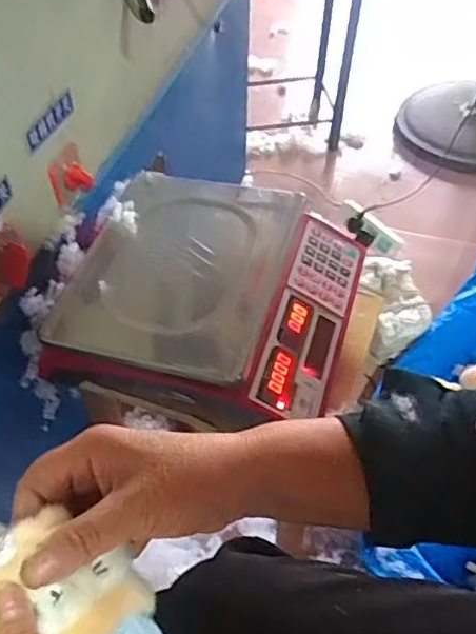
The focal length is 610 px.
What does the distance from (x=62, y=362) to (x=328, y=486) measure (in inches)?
15.75

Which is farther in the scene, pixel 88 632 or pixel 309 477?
pixel 309 477

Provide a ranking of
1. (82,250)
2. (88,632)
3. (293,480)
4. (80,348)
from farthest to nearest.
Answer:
(82,250), (80,348), (293,480), (88,632)

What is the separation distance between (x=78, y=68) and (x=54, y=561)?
2.024 feet

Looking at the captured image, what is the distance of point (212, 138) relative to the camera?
164.7 cm

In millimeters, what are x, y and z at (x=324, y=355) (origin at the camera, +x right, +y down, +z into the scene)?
(95, 45, 690)

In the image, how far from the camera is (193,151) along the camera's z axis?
5.454ft

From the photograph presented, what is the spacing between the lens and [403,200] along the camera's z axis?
1.569 meters

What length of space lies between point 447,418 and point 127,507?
0.182m

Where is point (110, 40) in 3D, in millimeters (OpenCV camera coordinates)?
(-160, -335, 756)

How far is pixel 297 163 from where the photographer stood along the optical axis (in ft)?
5.531

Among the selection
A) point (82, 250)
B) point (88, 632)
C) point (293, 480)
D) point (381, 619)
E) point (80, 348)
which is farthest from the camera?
point (82, 250)

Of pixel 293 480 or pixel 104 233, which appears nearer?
pixel 293 480

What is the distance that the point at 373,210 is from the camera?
4.938 ft

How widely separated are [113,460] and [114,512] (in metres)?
0.034

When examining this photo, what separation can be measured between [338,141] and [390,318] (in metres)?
0.674

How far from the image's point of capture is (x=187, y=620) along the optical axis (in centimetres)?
42.8

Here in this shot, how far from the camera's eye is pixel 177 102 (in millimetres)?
1569

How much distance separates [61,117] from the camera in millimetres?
685

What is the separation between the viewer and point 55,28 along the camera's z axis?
2.154 ft

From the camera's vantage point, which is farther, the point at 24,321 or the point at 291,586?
the point at 24,321

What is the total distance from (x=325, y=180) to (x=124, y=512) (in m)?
1.529

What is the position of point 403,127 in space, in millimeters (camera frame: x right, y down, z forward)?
(442, -507, 1746)
